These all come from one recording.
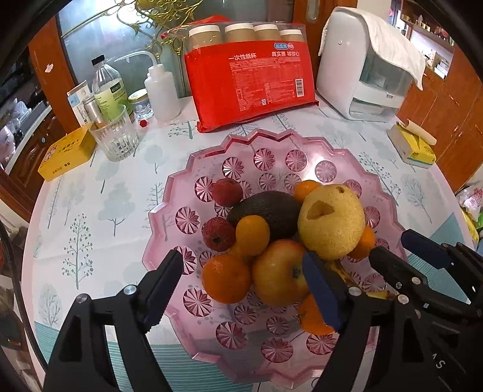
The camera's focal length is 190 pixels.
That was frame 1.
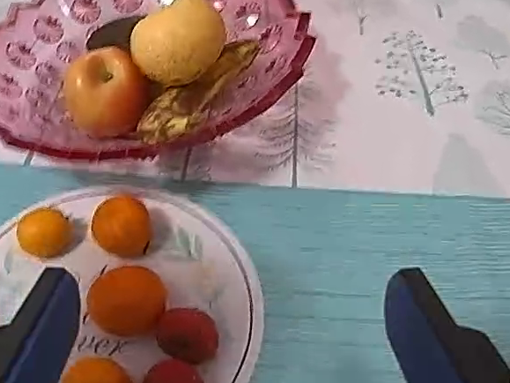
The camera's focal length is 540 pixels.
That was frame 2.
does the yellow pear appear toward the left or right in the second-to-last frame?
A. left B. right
B. right
